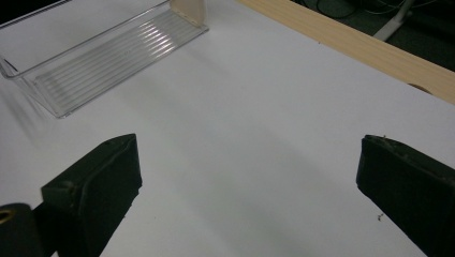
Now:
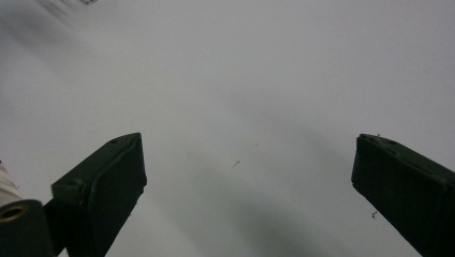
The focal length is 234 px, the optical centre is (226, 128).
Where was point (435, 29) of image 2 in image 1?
[374, 233]
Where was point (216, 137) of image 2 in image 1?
out of view
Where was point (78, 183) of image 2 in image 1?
on the gripper
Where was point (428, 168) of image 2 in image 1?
on the gripper
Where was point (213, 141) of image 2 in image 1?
out of view
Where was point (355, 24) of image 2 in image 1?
[310, 210]
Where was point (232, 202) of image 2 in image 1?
out of view
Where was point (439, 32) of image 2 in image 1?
[377, 238]
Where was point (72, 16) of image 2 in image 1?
[41, 132]
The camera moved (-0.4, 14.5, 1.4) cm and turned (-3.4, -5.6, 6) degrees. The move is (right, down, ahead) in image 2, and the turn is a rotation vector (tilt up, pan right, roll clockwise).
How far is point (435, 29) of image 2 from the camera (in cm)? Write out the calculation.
Same point in image 1: (374, 233)
Lens distortion: small
Corrected for the turn = (374, 233) rotated by (3.4, 5.6, -6) degrees = (414, 206)
Parallax in y = 206 - 29 = 177 px
Pixels from centre = 206 - 128 = 78 px
Depth = (focal length * move down - pixels from centre * move ahead) / parallax = (234 * 14.5 - 78 * 1.4) / 177 = (3393 - 109.2) / 177 = 3283.8 / 177 = 18.6 cm
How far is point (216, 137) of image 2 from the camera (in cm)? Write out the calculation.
Same point in image 1: out of view, so can't triangulate
Depth ≈ 16.9 cm
